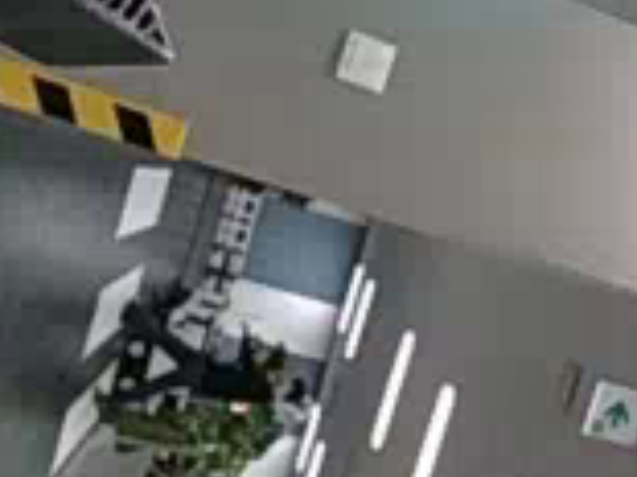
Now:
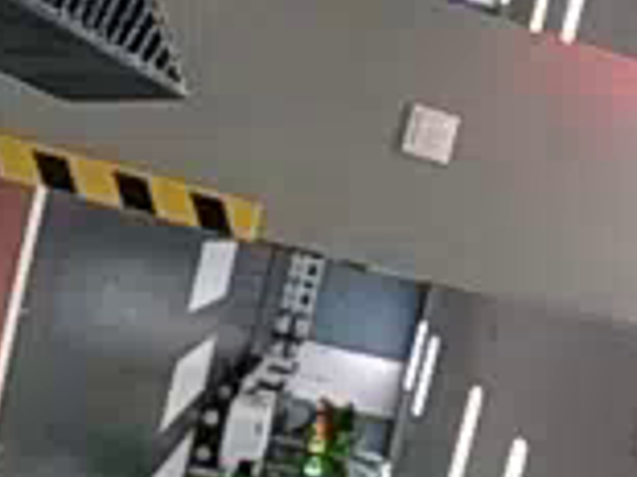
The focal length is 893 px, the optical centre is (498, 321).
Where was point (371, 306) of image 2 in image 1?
[308, 246]
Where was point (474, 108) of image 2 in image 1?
[414, 40]
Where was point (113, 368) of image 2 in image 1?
[31, 289]
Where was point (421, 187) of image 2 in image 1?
[354, 115]
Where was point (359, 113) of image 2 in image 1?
[294, 35]
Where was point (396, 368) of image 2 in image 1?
[330, 309]
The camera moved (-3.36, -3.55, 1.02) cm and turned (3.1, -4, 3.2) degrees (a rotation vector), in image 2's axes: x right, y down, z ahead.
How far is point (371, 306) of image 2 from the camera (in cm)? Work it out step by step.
Match in image 1: (308, 246)
Lens distortion: small
Without the rotation = (308, 246) rotated by (-3.1, 4, -3.2) degrees = (370, 304)
Parallax in y = 304 - 306 = -2 px, too small to triangulate
Depth by eye ≈ 1095.8 cm
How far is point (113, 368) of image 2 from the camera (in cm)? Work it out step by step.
Match in image 1: (31, 289)
Lens distortion: small
Without the rotation = (31, 289) rotated by (-3.1, 4, -3.2) degrees = (108, 361)
Parallax in y = 361 - 368 = -7 px, too small to triangulate
Depth by eye ≈ 469.8 cm
